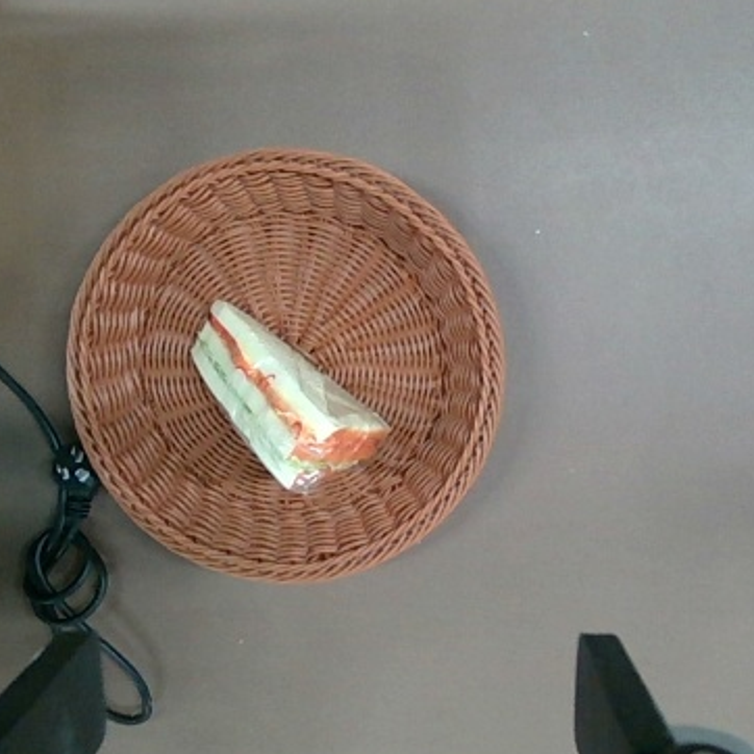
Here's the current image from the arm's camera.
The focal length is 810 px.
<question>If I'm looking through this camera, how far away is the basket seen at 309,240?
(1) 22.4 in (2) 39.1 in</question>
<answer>1</answer>
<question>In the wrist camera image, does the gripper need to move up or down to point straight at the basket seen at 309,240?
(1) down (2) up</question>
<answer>2</answer>
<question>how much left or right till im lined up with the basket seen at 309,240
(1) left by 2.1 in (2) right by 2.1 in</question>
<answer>1</answer>
